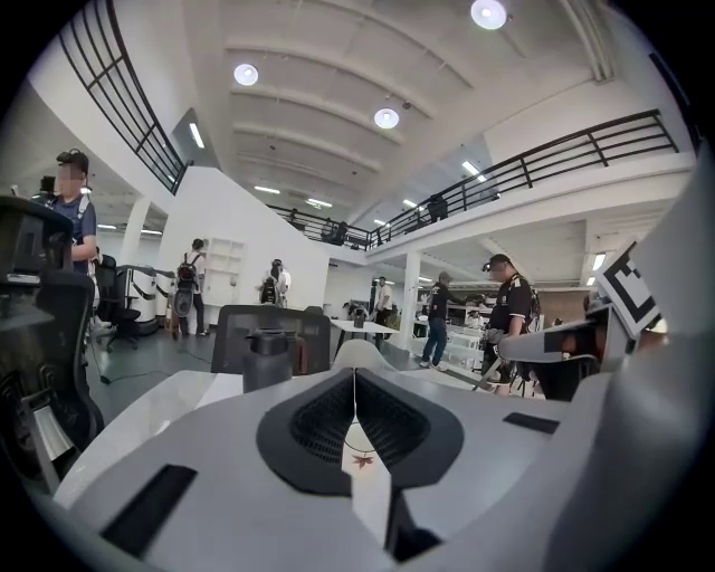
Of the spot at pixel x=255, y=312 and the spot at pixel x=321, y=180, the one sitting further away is the spot at pixel x=321, y=180.
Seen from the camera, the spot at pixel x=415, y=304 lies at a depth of 3.58 meters.
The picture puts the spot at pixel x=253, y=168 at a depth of 5.14 meters.
